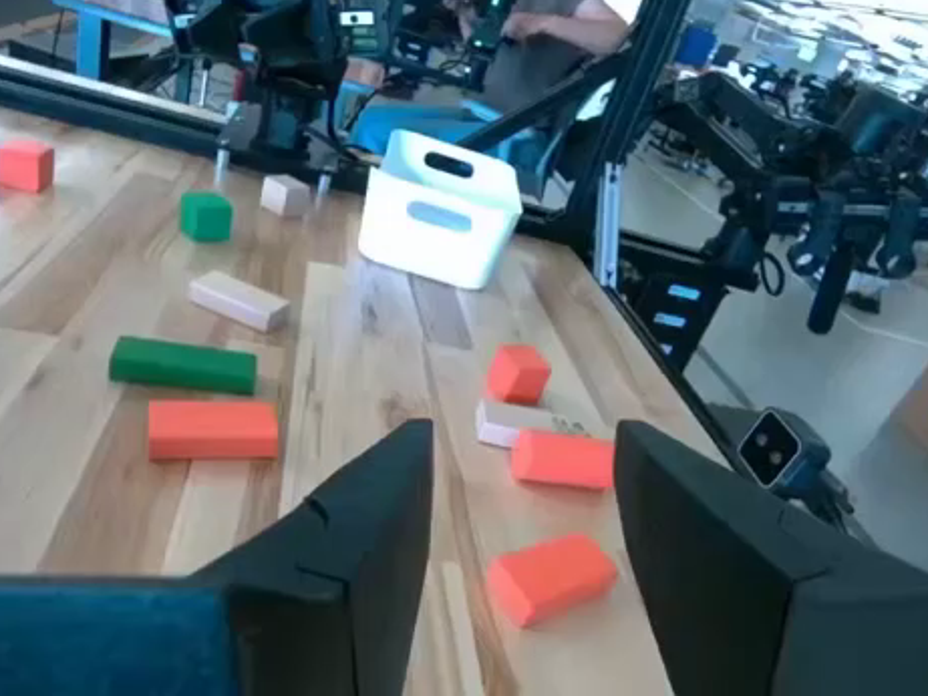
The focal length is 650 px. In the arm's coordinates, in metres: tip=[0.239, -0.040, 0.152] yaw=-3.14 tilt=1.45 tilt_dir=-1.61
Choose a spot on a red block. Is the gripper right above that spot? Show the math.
Red block: pixel (548, 576)
Where the gripper would land: below the image
Offset right in the image ≈ 0.074 m
Offset up in the image ≈ 0.134 m
Image right, in the arm's axes = (cos(yaw), sin(yaw)) = (cos(-3.14), sin(-3.14)) = (-1.000, -0.002)
Image up, in the arm's axes = (-sin(yaw), cos(yaw)) = (0.002, -1.000)
Move = offset right * image right + offset up * image up = 0.074 * (-1.000, -0.002) + 0.134 * (0.002, -1.000) = (-0.074, -0.134) m
Target = tip + move = (0.239, -0.040) + (-0.074, -0.134) = (0.165, -0.174) m
Length of the move = sqrt((-0.074)^2 + (-0.134)^2) = 0.153 m
Lined up (within 0.02 m)? 0.153 >= 0.02, so no
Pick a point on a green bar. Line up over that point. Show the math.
Green bar: pixel (156, 363)
Where the gripper would land: below the image
Offset right in the image ≈ -0.146 m
Offset up in the image ≈ 0.220 m
Image right, in the arm's axes = (cos(yaw), sin(yaw)) = (cos(-3.14), sin(-3.14)) = (-1.000, -0.002)
Image up, in the arm's axes = (-sin(yaw), cos(yaw)) = (0.002, -1.000)
Move = offset right * image right + offset up * image up = -0.146 * (-1.000, -0.002) + 0.220 * (0.002, -1.000) = (0.146, -0.220) m
Target = tip + move = (0.239, -0.040) + (0.146, -0.220) = (0.385, -0.260) m
Length of the move = sqrt(0.146^2 + (-0.220)^2) = 0.264 m
Already lined up (within 0.02 m)? 0.264 >= 0.02, so no
